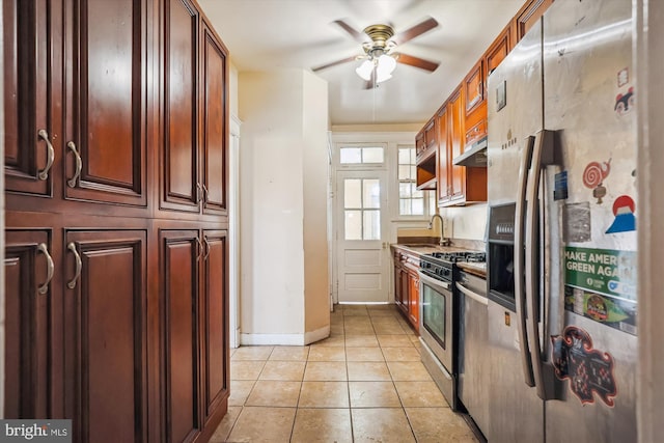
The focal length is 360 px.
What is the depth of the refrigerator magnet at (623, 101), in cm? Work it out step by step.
Opposite edges: (632, 86), (617, 113)
Actual size ≈ 6.4 cm
Size in the image = √((632 - 617)² + (113 - 86)²) = 31 px
Depth = focal length · actual size / size in the image = 360 · 6.4 / 31 = 74.3 cm
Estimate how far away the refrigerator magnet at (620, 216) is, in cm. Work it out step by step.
Opposite edges: (621, 195), (621, 233)
Actual size ≈ 8.0 cm
Size in the image = 233 - 195 = 38 px
Depth = focal length · actual size / size in the image = 360 · 8.0 / 38 = 75.8 cm
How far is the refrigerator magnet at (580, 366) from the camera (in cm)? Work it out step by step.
Opposite edges: (551, 336), (614, 403)
Actual size ≈ 23.0 cm
Size in the image = √((614 - 551)² + (403 - 336)²) = 92 px
Depth = focal length · actual size / size in the image = 360 · 23.0 / 92 = 90.0 cm
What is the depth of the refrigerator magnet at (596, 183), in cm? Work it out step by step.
Opposite edges: (607, 159), (599, 204)
Actual size ≈ 10.7 cm
Size in the image = √((607 - 599)² + (204 - 159)²) = 46 px
Depth = focal length · actual size / size in the image = 360 · 10.7 / 46 = 83.7 cm
